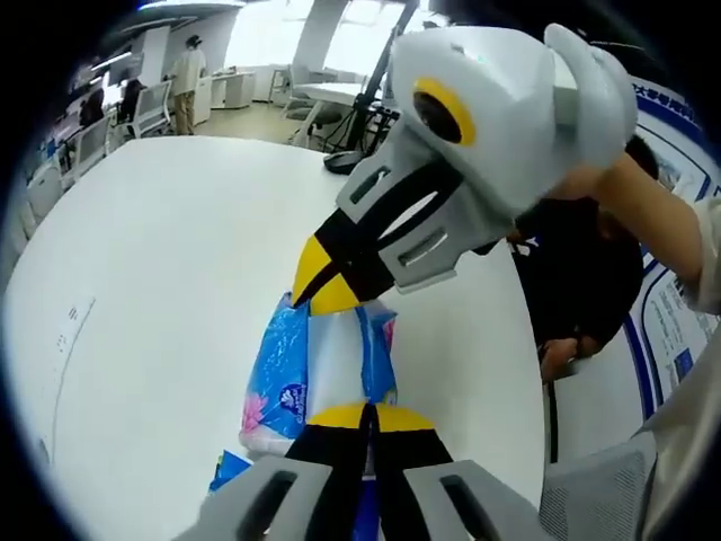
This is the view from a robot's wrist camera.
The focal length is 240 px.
Operator: Depth reading at the soft blue-and-white plastic pack near [321, 366]?
Options: 23.8 centimetres | 6.9 centimetres | 3.7 centimetres | 12.9 centimetres
Robot: 12.9 centimetres
Operator: Depth reading at the spot at pixel [220, 388]?
Options: 28.2 centimetres | 14.9 centimetres
Robot: 14.9 centimetres
Operator: Depth reading at the spot at pixel [299, 330]?
Options: 8.8 centimetres | 13.4 centimetres
Robot: 13.4 centimetres
